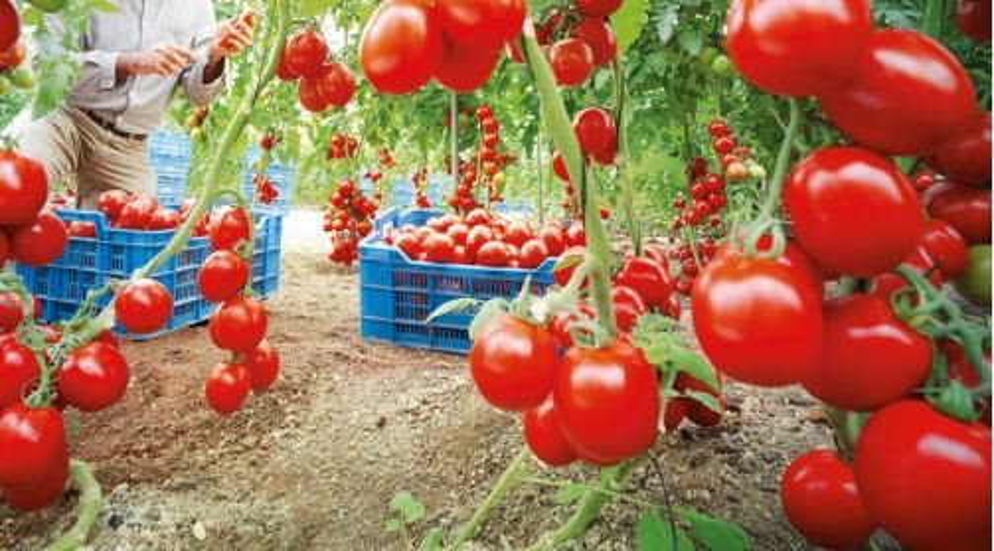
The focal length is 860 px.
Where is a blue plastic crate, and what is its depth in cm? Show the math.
Pixel: (135, 255)
Opposite edges: (20, 275), (279, 259)
Span in pixels = √((279 - 20)² + (275 - 259)²) = 259 px
Actual span ≈ 66.8 cm
Depth = focal length × actual span / span in pixels = 860 × 66.8 / 259 = 221.8 cm
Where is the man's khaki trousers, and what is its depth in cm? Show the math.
Pixel: (87, 155)
Opposite edges: (24, 131), (155, 184)
Span in pixels = √((155 - 24)² + (184 - 131)²) = 141 px
Actual span ≈ 38.8 cm
Depth = focal length × actual span / span in pixels = 860 × 38.8 / 141 = 236.7 cm
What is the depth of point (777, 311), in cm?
82.0
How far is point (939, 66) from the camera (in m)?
0.829
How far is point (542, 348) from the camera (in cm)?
92.0
